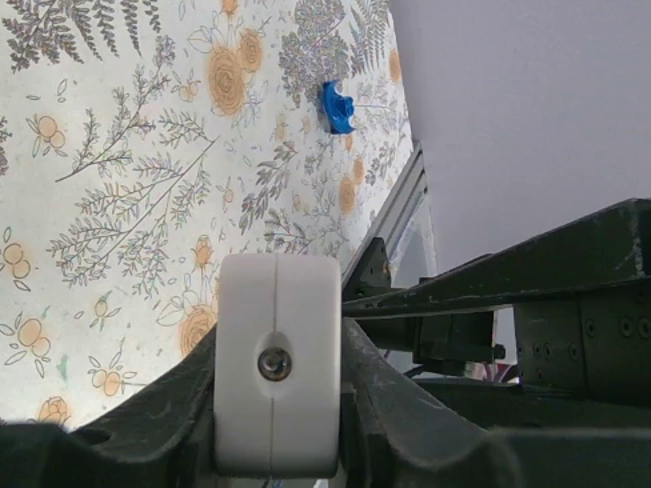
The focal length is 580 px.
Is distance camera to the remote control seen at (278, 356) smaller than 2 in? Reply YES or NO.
NO

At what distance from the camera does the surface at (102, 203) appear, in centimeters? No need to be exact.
29 cm

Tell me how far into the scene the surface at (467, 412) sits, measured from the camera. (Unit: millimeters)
193 mm

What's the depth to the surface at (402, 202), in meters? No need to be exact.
0.74 m

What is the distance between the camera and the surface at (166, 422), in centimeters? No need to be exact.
8 cm

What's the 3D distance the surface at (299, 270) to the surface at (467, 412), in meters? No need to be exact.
0.12 m

